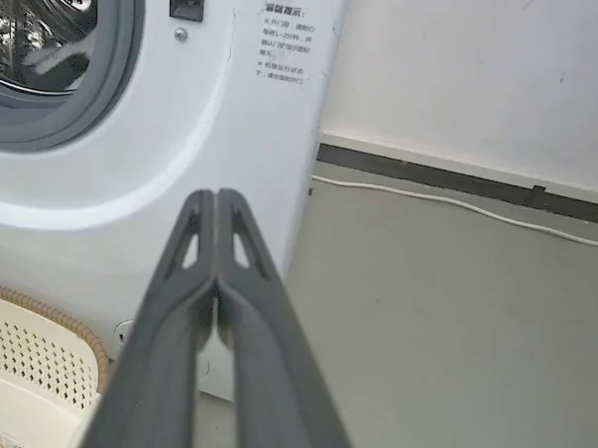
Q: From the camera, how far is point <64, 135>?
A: 400 mm
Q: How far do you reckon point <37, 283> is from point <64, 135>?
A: 207 mm
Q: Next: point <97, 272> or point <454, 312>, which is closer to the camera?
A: Point <97, 272>
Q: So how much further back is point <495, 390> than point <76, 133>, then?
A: 314 mm
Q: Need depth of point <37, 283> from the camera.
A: 516 mm
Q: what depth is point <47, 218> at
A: 458 mm
